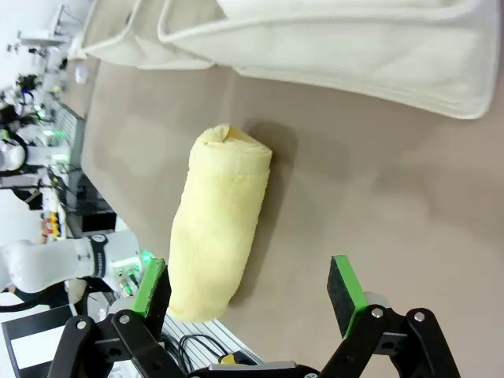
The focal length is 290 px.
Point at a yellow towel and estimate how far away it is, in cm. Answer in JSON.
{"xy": [216, 218], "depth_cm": 26.9}
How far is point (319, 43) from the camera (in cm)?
15.3
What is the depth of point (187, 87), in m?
0.404
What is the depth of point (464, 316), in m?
0.172
